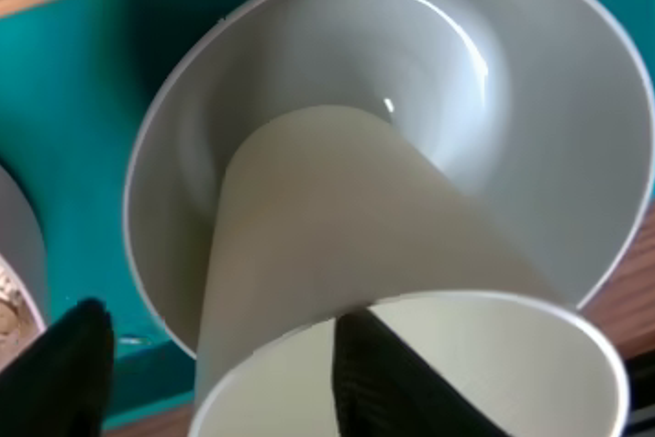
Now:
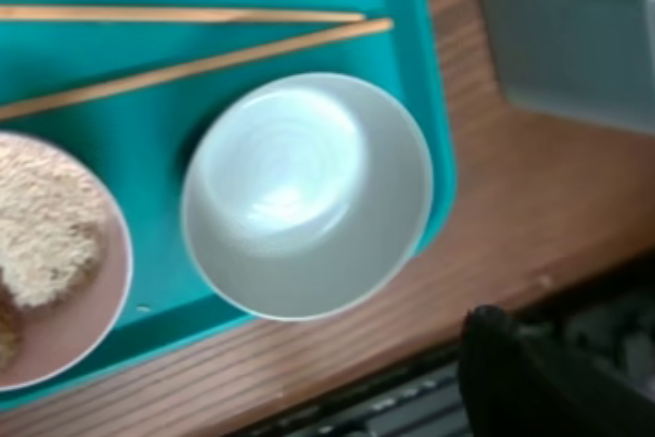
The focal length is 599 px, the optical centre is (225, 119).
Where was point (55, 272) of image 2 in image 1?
out of view
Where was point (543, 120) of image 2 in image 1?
out of view
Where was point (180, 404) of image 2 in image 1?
out of view
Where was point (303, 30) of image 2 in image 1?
out of view
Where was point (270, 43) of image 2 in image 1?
out of view
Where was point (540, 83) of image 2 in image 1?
out of view
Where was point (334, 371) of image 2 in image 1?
hidden
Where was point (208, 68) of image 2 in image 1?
out of view
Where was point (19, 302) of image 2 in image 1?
out of view
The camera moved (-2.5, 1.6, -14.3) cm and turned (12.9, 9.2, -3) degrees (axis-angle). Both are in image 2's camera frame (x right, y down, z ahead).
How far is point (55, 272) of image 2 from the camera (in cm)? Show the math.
Match in image 1: out of view, so can't triangulate
Depth ≈ 28.8 cm
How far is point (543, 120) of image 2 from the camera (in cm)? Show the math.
Match in image 1: out of view, so can't triangulate
Depth ≈ 34.3 cm
